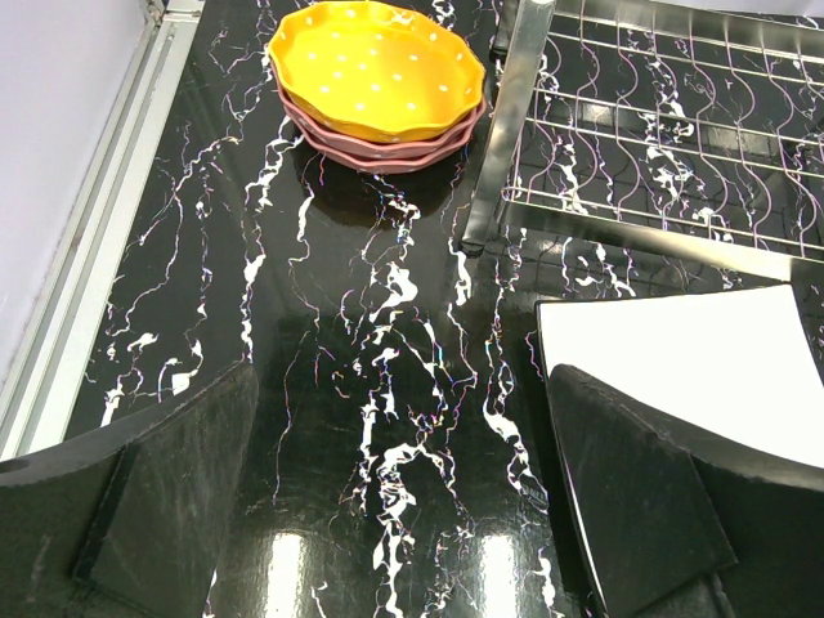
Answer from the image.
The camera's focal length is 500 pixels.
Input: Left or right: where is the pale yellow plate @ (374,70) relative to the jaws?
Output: left
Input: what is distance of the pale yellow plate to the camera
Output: 46.8 cm
